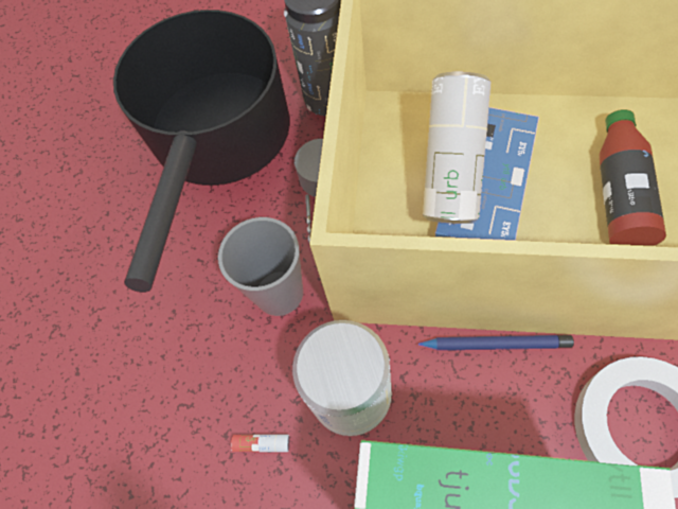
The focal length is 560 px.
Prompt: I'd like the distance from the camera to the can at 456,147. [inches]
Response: 19.6

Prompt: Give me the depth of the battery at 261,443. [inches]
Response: 19.7

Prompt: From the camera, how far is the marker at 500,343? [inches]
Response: 20.5

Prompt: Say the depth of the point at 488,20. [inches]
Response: 22.2

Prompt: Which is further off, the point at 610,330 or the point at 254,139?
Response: point at 254,139

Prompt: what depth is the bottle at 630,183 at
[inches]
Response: 21.0

